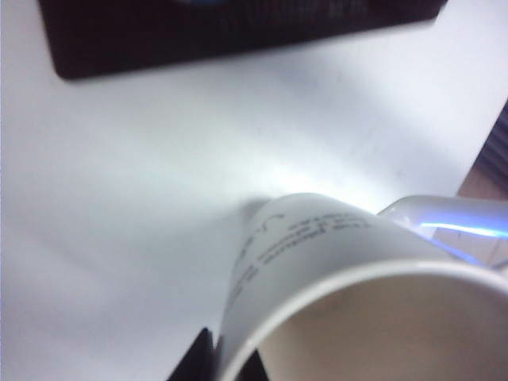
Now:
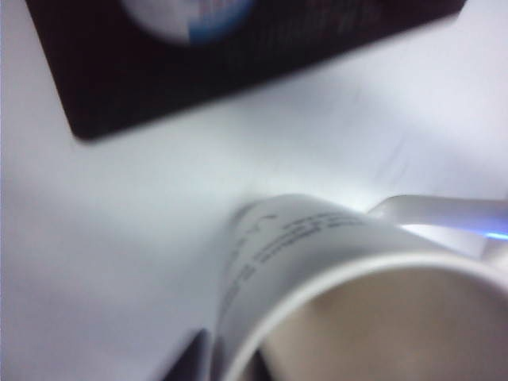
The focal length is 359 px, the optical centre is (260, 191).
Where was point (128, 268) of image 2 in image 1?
[100, 216]
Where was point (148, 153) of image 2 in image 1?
[132, 102]
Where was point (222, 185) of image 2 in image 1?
[204, 145]
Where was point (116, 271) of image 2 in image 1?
[86, 218]
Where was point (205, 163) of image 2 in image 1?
[189, 120]
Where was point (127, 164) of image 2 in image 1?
[110, 110]
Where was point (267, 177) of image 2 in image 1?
[248, 143]
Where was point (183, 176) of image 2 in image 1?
[167, 131]
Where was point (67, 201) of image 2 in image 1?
[41, 139]
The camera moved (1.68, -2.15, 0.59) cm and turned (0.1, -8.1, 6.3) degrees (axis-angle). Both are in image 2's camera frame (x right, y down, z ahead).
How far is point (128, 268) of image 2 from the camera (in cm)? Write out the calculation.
Match in image 1: (100, 216)
Lens distortion: small
With the camera's turn undone = (100, 216) rotated by (-0.1, 8.1, -6.3) degrees = (161, 229)
Shift in y = 229 - 268 = -39 px
Pixels from centre = 229 - 191 = 38 px
Depth = (focal length * move down - pixels from centre * move ahead) / shift = (359 * (-2.15) - 38 * 0.59) / (-39) = (-771.85 - 22.42) / (-39) = -794.27 / (-39) = 20.4 cm
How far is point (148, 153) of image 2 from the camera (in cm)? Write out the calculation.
Match in image 1: (132, 102)
Lens distortion: small
With the camera's turn undone = (132, 102) rotated by (-0.1, 8.1, -6.3) degrees = (178, 118)
Shift in y = 118 - 153 = -35 px
Pixels from centre = 118 - 191 = -73 px
Depth = (focal length * move down - pixels from centre * move ahead) / shift = (359 * (-2.15) - (-73) * 0.59) / (-35) = (-771.85 - (-43.07)) / (-35) = -728.78 / (-35) = 20.8 cm
